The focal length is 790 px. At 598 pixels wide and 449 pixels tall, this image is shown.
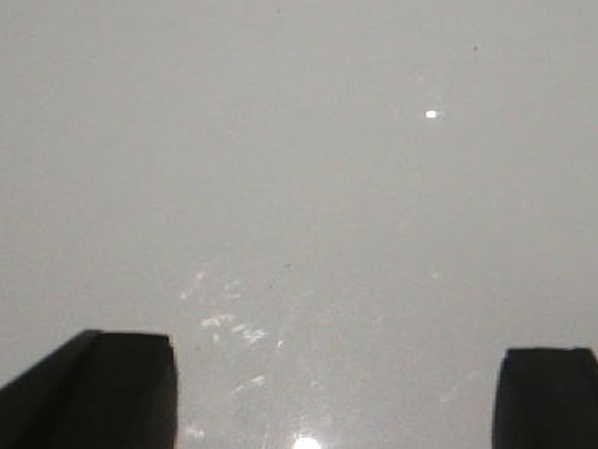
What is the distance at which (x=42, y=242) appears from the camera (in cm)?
49.3

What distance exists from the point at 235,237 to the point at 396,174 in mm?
111

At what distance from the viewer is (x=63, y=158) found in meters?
0.553

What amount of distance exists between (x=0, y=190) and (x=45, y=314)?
123 millimetres

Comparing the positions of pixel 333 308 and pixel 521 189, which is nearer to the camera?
pixel 333 308

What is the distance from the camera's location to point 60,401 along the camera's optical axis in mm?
95

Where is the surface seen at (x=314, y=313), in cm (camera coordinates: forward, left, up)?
(42.8, -0.8, -4.8)

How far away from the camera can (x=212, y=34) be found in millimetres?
654

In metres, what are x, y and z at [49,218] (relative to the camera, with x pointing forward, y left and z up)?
(0.508, 0.157, 0.004)

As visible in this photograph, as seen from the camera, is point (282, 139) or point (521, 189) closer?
point (521, 189)

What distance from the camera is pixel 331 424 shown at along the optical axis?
0.377m

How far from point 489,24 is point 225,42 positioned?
213 mm

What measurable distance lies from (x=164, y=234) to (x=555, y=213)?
0.236 m

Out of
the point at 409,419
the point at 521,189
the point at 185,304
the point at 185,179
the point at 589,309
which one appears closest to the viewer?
the point at 409,419

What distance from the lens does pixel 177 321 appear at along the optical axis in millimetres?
435

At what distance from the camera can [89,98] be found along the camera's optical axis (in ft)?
1.976

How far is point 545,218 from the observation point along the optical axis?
0.460 metres

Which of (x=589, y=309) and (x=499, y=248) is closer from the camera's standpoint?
(x=589, y=309)

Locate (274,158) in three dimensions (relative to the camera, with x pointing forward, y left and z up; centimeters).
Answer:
(52.9, 1.7, 4.4)

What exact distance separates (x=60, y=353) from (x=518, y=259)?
1.207 ft

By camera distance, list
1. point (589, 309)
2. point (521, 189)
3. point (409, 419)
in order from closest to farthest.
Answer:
point (409, 419) → point (589, 309) → point (521, 189)

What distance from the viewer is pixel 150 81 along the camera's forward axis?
0.613m

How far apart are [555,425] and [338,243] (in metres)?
0.376
